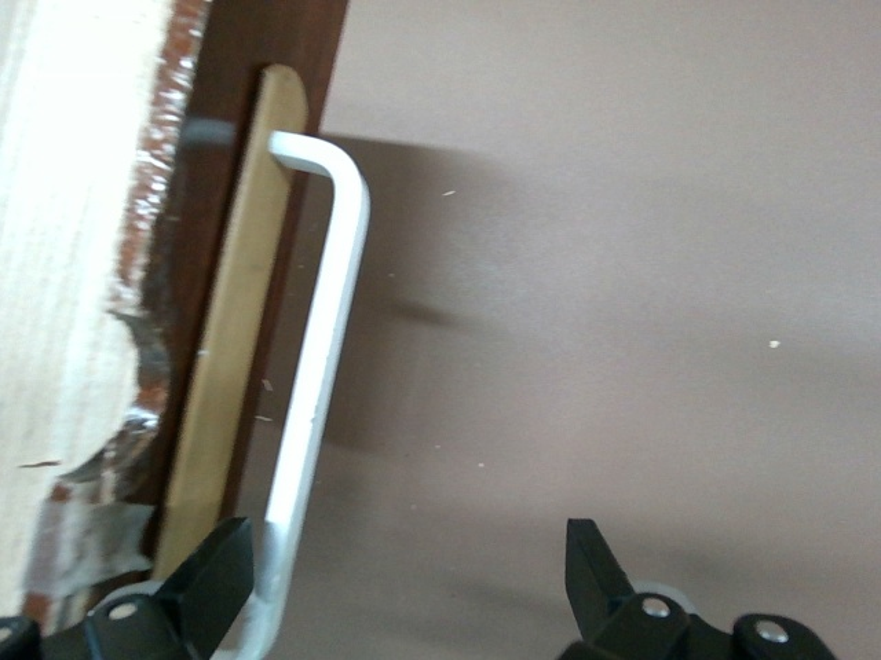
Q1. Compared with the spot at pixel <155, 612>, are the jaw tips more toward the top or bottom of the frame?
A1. top

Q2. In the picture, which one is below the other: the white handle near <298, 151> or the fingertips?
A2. the fingertips

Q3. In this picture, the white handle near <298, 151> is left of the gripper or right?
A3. left

